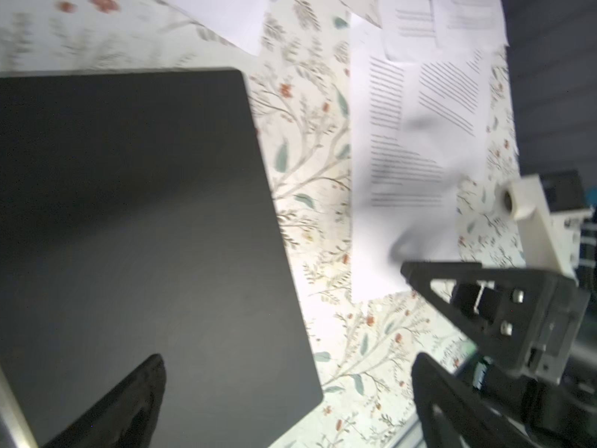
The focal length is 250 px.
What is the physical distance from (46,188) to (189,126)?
9.6 cm

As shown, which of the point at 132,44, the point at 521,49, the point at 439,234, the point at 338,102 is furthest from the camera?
the point at 521,49

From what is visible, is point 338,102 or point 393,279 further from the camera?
point 393,279

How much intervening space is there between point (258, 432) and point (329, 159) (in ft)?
0.827

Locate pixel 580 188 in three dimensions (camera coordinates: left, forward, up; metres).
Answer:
(-0.212, 0.199, 0.025)

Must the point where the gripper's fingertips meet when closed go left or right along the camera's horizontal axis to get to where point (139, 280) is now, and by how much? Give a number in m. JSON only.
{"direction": "left", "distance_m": 0.108}

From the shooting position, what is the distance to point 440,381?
0.263 ft

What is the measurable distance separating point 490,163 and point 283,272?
41.7 cm

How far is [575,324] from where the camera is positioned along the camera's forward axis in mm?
171

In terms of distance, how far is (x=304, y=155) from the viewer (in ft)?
0.815

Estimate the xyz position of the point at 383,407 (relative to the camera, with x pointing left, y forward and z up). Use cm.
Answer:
(-10.4, 31.1, -20.9)

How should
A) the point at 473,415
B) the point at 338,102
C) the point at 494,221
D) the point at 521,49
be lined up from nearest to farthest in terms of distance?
the point at 473,415, the point at 338,102, the point at 494,221, the point at 521,49

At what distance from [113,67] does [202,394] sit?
9.33 inches

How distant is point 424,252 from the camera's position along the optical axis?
1.145ft

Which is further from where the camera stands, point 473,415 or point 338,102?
point 338,102

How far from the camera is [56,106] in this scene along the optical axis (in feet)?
0.488

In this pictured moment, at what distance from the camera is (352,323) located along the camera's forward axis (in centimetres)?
28.4

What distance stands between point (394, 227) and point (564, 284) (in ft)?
0.539

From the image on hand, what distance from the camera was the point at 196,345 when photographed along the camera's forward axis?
196 millimetres

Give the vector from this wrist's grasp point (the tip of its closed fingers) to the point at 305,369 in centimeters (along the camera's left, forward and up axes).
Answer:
(-1.2, 15.7, -8.4)

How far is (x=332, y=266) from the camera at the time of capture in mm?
268

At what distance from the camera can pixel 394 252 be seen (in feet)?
1.045

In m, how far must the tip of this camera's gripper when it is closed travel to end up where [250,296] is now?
0.131

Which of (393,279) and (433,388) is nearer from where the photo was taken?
(433,388)

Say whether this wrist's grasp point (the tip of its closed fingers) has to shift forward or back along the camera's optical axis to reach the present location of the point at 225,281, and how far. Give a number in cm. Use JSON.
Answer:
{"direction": "forward", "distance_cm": 11.3}

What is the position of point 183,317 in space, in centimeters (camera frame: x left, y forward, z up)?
(9.0, 19.0, -6.8)

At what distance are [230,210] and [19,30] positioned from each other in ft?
0.530
